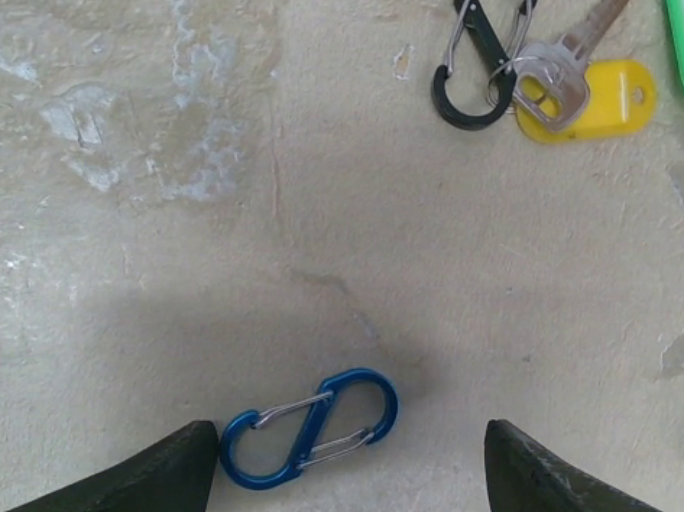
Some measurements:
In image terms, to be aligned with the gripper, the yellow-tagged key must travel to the left.
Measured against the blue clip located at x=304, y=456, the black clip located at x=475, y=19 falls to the right in the image.
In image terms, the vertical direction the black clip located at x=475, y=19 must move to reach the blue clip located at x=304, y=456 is down.
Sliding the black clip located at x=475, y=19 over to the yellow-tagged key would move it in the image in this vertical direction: down.
